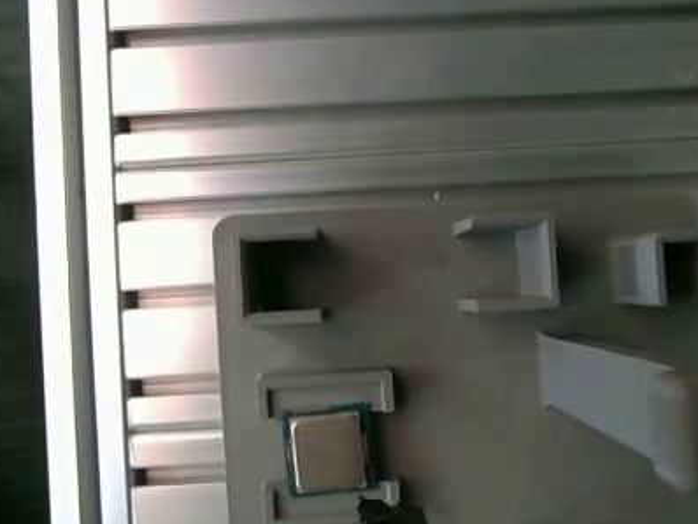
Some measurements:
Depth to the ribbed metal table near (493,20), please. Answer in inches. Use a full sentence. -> The camera sees the ribbed metal table near (493,20) at a depth of 12.7 inches.
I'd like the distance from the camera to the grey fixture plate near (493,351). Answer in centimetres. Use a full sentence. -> Relative to the camera, the grey fixture plate near (493,351) sits at a depth of 31.1 centimetres.
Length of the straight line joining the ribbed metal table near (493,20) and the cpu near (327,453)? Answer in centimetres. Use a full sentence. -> The 3D distance between the ribbed metal table near (493,20) and the cpu near (327,453) comes to 21.2 centimetres.
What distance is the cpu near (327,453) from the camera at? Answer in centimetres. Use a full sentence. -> The z-distance from the camera to the cpu near (327,453) is 29.5 centimetres.
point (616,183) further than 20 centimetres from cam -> Yes.
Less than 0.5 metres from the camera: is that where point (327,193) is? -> Yes.
